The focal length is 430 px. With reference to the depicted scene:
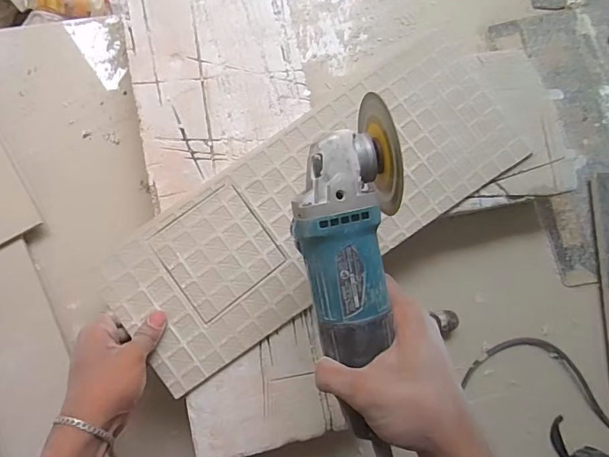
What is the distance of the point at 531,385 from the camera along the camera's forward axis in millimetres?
576

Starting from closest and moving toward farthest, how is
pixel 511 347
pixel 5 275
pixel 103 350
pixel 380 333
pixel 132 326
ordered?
1. pixel 380 333
2. pixel 103 350
3. pixel 132 326
4. pixel 5 275
5. pixel 511 347

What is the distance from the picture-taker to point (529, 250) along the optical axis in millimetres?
596

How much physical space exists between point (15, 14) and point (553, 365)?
0.886 meters

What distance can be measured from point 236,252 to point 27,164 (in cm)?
28.9

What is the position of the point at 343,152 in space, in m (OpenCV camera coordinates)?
(0.030, -0.058, 0.324)

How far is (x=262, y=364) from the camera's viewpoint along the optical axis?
1.539 ft

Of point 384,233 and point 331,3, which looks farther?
point 331,3

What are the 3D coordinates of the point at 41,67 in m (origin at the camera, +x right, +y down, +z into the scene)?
(-0.338, -0.207, 0.530)

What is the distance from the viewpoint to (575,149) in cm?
61.3

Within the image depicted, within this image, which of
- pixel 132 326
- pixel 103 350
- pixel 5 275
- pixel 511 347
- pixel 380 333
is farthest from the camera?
pixel 511 347

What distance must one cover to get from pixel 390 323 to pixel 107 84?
458mm

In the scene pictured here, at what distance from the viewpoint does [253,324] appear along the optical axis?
1.521 feet

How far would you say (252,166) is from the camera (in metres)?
0.480

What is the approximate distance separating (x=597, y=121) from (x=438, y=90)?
0.901 feet

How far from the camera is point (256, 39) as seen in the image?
501 millimetres

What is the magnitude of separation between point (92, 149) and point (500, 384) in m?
0.606

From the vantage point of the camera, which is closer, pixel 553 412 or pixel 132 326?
pixel 132 326

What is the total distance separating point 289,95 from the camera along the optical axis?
50.1cm

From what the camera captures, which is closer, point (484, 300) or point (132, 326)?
point (132, 326)

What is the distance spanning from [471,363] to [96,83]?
607 millimetres

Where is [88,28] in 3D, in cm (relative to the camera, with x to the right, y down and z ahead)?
(-28.4, -26.3, 54.3)

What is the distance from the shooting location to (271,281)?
47.1 centimetres
